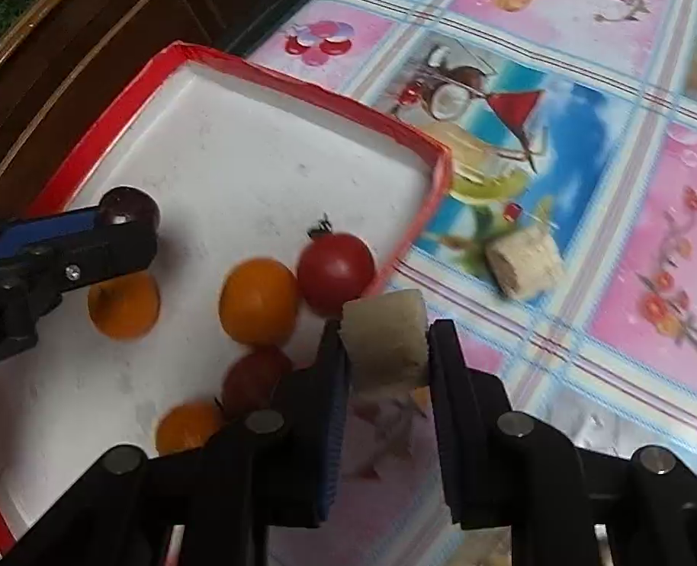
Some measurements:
**Between the surface at (x=145, y=474) and the surface at (x=259, y=321), what's the distance?**
Approx. 10.5 centimetres

**What distance separates the surface at (x=97, y=20) from the camera?**
Approx. 69.9 centimetres

**camera to the surface at (x=439, y=341) distance pls**
Approx. 10.6 centimetres

**What depth would a depth sensor at the camera report for the surface at (x=145, y=474)?**
Approx. 6.8 centimetres

**Calculate the distance from the surface at (x=439, y=341) to the surface at (x=254, y=247).**
Approx. 12.9 centimetres

